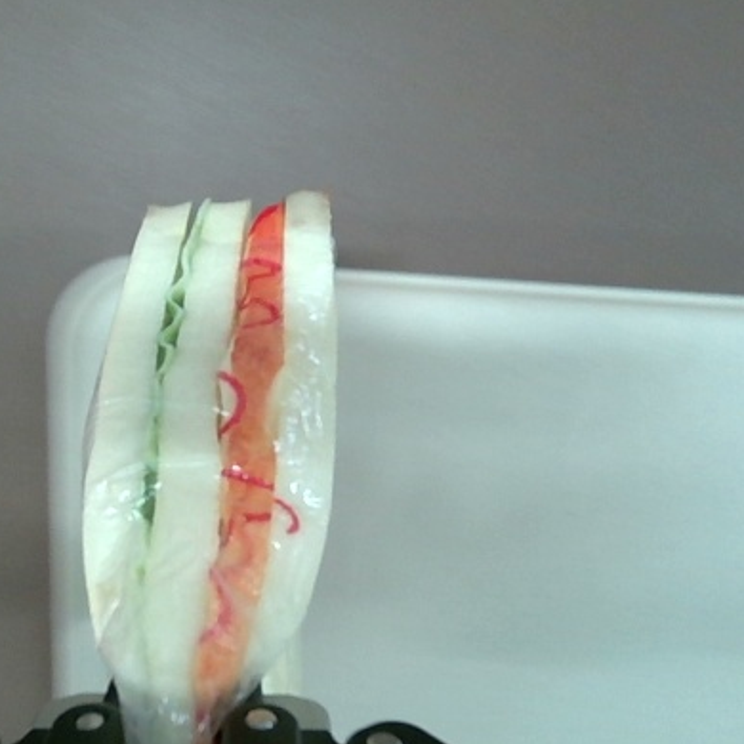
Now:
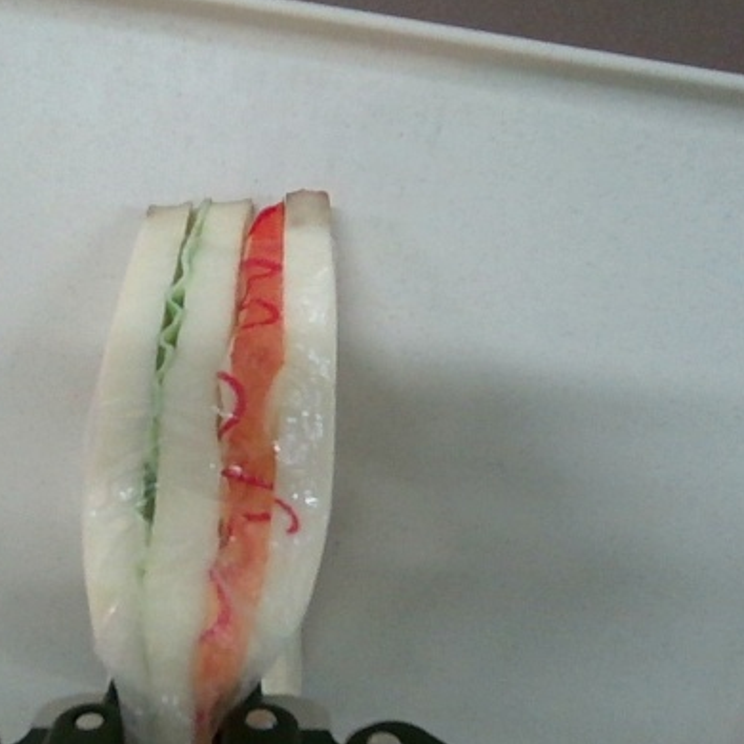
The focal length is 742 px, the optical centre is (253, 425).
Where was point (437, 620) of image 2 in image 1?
[708, 682]
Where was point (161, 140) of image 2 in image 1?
[513, 376]
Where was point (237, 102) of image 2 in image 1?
[568, 348]
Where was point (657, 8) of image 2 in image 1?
out of view
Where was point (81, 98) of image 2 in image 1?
[457, 353]
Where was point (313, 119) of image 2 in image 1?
[621, 354]
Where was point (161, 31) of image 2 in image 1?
[515, 307]
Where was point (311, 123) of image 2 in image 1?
[620, 357]
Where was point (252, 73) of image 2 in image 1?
[579, 328]
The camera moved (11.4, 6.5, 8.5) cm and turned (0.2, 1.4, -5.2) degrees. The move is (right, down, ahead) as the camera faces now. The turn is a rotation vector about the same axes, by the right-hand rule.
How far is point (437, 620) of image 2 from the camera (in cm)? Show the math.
In image 1: (708, 682)
Lens distortion: small
With the camera's turn undone = (708, 682) rotated by (-0.2, -1.4, 5.2) degrees = (659, 720)
Disparity in x = 659 - 437 = 222 px
Pixels from centre = 659 - 253 = 406 px
Depth = (focal length * move right - pixels from centre * move ahead) / disparity = (742 * 11.4 - 406 * 8.5) / 222 = (8458.8 - 3451) / 222 = 5007.8 / 222 = 22.6 cm
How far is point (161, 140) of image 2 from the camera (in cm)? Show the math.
In image 1: (513, 376)
Lens distortion: small
With the camera's turn undone = (513, 376) rotated by (-0.2, -1.4, 5.2) degrees = (496, 402)
Disparity in x = 496 - 161 = 335 px
Pixels from centre = 496 - 253 = 243 px
Depth = (focal length * move right - pixels from centre * move ahead) / disparity = (742 * 11.4 - 243 * 8.5) / 335 = (8458.8 - 2065.5) / 335 = 6393.3 / 335 = 19.1 cm
